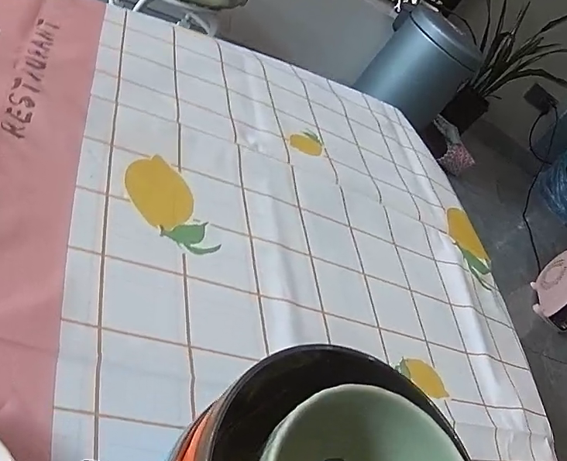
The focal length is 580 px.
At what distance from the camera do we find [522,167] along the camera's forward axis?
7.385 ft

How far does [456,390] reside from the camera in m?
0.381

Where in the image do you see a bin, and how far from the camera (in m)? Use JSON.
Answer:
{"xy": [422, 59], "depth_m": 1.420}

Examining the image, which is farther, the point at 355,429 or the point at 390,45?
the point at 390,45

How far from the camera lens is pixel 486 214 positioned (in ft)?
5.603

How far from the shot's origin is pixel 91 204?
0.305m

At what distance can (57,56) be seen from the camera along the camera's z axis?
0.378 metres

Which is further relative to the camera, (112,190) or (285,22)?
(285,22)

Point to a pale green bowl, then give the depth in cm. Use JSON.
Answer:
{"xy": [371, 438], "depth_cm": 18.4}

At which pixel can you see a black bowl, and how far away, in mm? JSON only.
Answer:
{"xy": [288, 370], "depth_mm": 180}

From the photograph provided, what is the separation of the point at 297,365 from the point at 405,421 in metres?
0.043

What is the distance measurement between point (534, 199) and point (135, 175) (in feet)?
6.861

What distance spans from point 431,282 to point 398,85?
1.128 meters

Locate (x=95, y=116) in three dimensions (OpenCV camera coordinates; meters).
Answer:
(-0.119, -0.077, 0.357)

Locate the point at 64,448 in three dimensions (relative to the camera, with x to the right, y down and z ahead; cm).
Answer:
(-8.7, 8.6, 20.6)

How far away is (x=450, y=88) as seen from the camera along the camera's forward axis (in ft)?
4.798

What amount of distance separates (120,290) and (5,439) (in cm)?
10.0

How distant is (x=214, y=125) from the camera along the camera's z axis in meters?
0.425

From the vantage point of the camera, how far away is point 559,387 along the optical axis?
1.321 metres

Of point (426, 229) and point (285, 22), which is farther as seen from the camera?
point (285, 22)
